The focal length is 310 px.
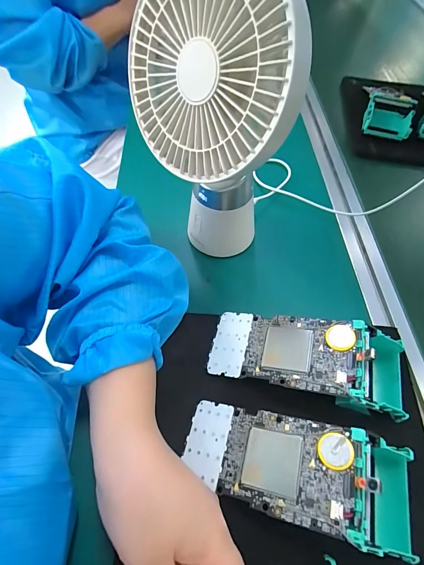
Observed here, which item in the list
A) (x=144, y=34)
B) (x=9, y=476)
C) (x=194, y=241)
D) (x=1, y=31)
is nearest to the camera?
(x=9, y=476)

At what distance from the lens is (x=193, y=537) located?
180 millimetres

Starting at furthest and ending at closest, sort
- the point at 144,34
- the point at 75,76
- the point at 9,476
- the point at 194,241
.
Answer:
the point at 75,76 → the point at 194,241 → the point at 144,34 → the point at 9,476

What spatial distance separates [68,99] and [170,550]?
80.8 centimetres

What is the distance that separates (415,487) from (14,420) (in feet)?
0.994

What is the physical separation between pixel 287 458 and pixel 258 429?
29 millimetres

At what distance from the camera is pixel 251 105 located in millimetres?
203

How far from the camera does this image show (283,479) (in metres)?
0.223

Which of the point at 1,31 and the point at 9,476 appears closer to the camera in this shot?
the point at 9,476

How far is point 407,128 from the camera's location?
474 millimetres

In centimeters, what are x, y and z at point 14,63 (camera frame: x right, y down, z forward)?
(-35.5, -39.5, 58.7)

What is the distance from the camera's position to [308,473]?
0.220 meters

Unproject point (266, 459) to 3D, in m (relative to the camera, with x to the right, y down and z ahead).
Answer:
(0.041, 0.134, 0.233)

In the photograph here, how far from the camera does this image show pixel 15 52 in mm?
574

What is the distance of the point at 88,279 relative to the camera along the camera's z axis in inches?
10.01

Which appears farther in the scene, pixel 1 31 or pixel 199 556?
pixel 1 31

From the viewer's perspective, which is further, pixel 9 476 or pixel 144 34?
pixel 144 34

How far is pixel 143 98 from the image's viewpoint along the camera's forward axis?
262mm

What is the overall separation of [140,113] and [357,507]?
333 mm

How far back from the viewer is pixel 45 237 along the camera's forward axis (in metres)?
0.236

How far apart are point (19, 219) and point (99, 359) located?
109 millimetres

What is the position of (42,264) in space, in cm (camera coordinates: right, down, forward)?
(-12.5, -1.3, 23.6)

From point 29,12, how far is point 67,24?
56 millimetres
